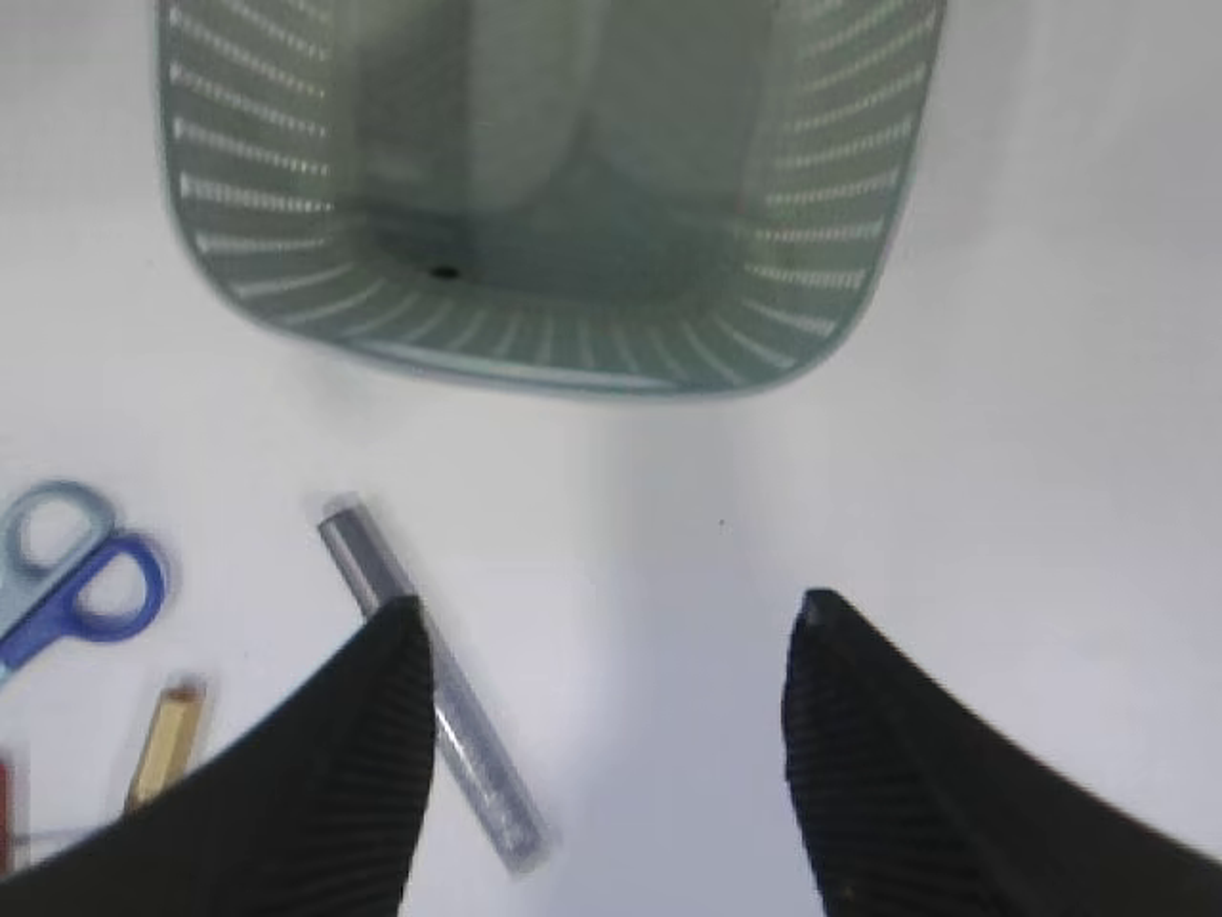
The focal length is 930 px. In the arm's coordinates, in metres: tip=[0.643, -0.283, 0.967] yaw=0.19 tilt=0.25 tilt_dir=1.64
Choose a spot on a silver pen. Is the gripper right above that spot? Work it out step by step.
Silver pen: at (466, 734)
Where the gripper would land: (578, 404)
Offset right in the image ~ -0.036 m
Offset up in the image ~ -0.101 m
Image right, in the arm's axes = (cos(yaw), sin(yaw)) = (cos(0.19), sin(0.19)) = (0.982, 0.189)
Image up, in the arm's axes = (-sin(yaw), cos(yaw)) = (-0.189, 0.982)
Move = offset right * image right + offset up * image up = -0.036 * (0.982, 0.189) + (-0.101) * (-0.189, 0.982) = (-0.016, -0.106) m
Goal = tip + move = (0.643, -0.283) + (-0.016, -0.106) = (0.627, -0.389) m
Length of the move = sqrt((-0.016)**2 + (-0.106)**2) = 0.107 m
Lined up (within 0.02 m)? 0.107 >= 0.02, so no
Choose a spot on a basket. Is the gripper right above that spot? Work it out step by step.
Basket: at (556, 191)
Where the gripper would land: (578, 404)
Offset right in the image ~ -0.006 m
Offset up in the image ~ 0.063 m
Image right, in the arm's axes = (cos(yaw), sin(yaw)) = (cos(0.19), sin(0.19)) = (0.982, 0.189)
Image up, in the arm's axes = (-sin(yaw), cos(yaw)) = (-0.189, 0.982)
Move = offset right * image right + offset up * image up = -0.006 * (0.982, 0.189) + 0.063 * (-0.189, 0.982) = (-0.018, 0.061) m
Goal = tip + move = (0.643, -0.283) + (-0.018, 0.061) = (0.625, -0.222) m
Length of the move = sqrt((-0.018)**2 + 0.061**2) = 0.064 m
Lined up (within 0.02 m)? 0.064 >= 0.02, so no
